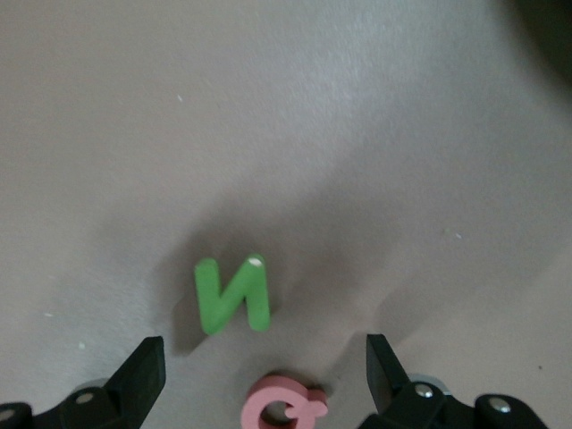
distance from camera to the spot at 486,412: 3.6 inches
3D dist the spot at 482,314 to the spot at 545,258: 1.5 inches
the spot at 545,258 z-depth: 6.0 inches
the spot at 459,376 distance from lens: 6.2 inches
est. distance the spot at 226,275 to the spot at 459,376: 4.6 inches
